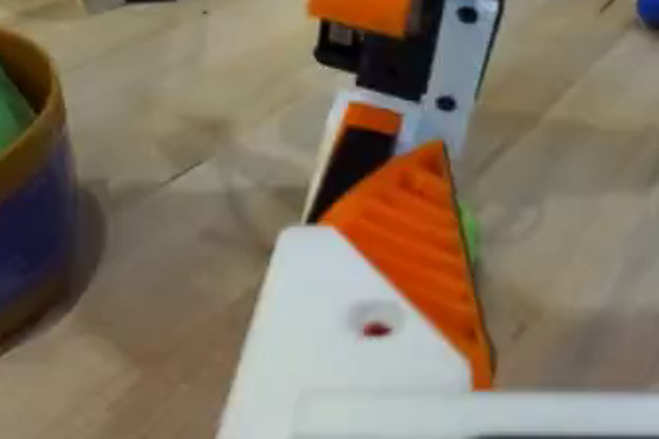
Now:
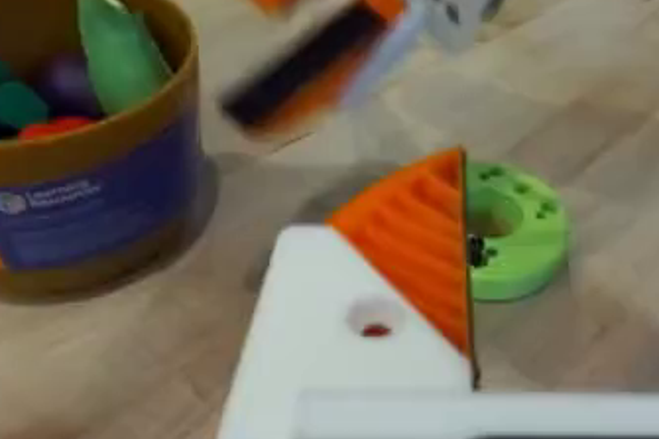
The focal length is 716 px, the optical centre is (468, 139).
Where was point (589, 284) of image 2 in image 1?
[503, 281]
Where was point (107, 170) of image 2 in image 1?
out of view
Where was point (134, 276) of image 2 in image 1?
[16, 339]
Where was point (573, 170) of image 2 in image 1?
[478, 171]
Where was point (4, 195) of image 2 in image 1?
out of view
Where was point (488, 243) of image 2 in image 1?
hidden
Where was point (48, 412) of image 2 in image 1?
out of view
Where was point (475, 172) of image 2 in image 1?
hidden
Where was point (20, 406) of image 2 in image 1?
out of view
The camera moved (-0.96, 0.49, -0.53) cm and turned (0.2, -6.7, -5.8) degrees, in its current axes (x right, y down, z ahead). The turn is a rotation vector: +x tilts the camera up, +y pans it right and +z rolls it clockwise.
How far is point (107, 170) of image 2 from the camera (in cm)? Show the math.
In image 1: out of view, so can't triangulate
Depth by eye ~ 28.8 cm
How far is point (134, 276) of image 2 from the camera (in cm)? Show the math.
In image 1: (16, 339)
Lens distortion: small
Corrected for the turn = (16, 339) rotated by (-0.2, 6.7, 5.8) degrees = (109, 289)
Disparity in x = 109 - 134 = -25 px
Pixels from centre = 109 - 468 = -359 px
Depth = (focal length * move right - pixels from centre * move ahead) / disparity = (716 * (-0.96) - (-359) * (-0.53)) / (-25) = (-687.36 - 190.27) / (-25) = -877.63 / (-25) = 35.1 cm
